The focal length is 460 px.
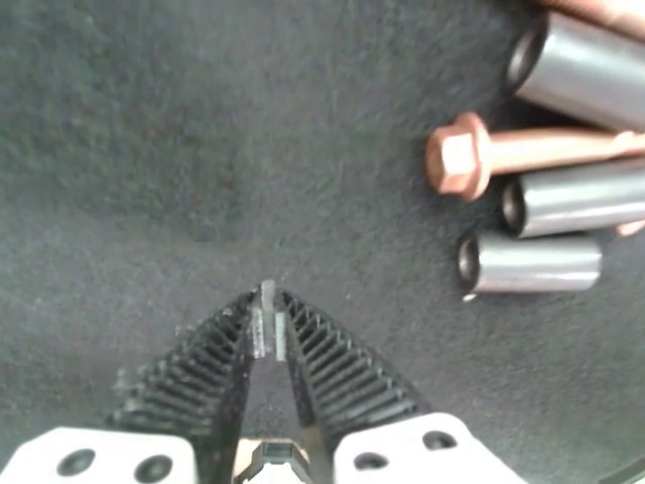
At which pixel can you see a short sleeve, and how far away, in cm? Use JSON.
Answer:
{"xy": [529, 263], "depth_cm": 12.0}

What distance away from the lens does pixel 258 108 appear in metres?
0.112

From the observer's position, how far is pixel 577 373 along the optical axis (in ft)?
0.510

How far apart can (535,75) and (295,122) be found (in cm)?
5.4

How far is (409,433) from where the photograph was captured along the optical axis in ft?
0.252

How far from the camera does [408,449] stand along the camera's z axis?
2.89 inches

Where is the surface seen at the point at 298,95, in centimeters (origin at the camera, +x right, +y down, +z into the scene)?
(-0.3, -3.4, 11.0)

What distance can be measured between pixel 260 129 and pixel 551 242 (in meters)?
0.081

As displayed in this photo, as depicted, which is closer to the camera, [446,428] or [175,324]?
[446,428]

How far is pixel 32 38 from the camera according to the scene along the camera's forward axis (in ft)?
0.341

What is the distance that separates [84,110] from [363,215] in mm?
75

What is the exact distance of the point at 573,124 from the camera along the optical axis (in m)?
0.112

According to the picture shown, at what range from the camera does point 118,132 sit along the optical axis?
0.114 metres

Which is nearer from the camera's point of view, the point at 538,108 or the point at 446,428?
the point at 446,428

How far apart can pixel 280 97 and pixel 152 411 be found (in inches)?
2.90

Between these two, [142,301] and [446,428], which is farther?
[142,301]

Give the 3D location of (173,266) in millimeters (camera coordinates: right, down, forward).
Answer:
(-40, 9, 133)

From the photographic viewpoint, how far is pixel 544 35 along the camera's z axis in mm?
93
